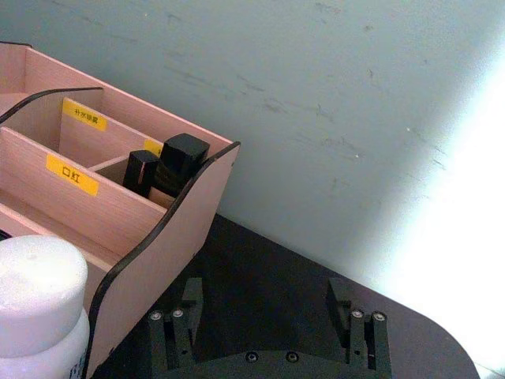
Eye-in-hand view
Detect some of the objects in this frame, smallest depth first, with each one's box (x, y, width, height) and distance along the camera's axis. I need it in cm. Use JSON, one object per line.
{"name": "white plastic bottle", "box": [0, 235, 89, 144], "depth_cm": 10.1}
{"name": "wooden desktop organizer", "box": [0, 43, 240, 334], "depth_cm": 30.6}

